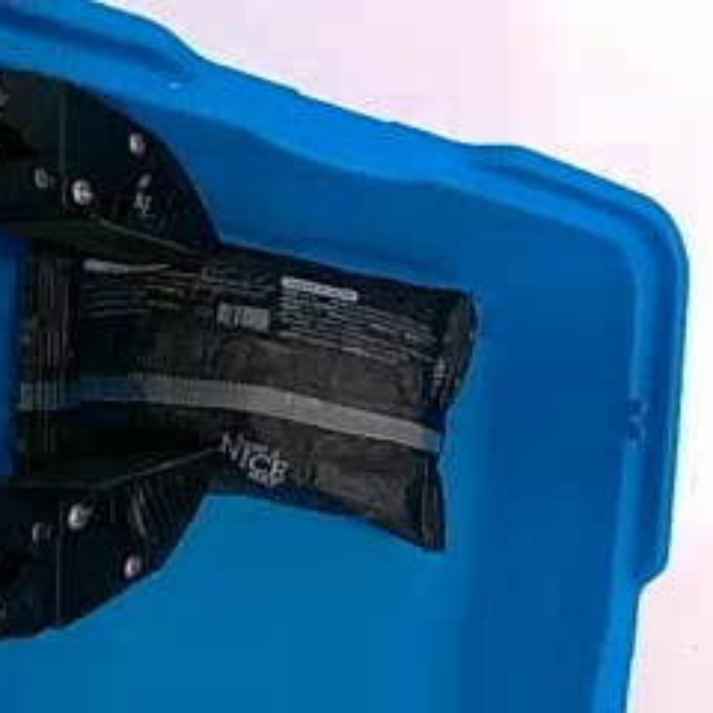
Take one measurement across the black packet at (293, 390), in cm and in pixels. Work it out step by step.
Physical size: about 13.2 cm
Opposite edges: (20, 340), (444, 418)
Size in the image = sqrt((444 - 20)^2 + (418 - 340)^2) = 431 px
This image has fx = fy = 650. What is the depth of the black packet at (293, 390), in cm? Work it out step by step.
Distance from the camera = focal length * physical size / size in the image = 650 * 13.2 / 431 = 19.9 cm
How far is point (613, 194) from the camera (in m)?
0.199
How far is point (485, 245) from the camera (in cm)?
21.6
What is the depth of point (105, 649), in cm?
19.5
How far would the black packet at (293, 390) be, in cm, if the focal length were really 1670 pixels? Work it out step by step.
Distance from the camera = focal length * physical size / size in the image = 1670 * 13.2 / 431 = 51.1 cm
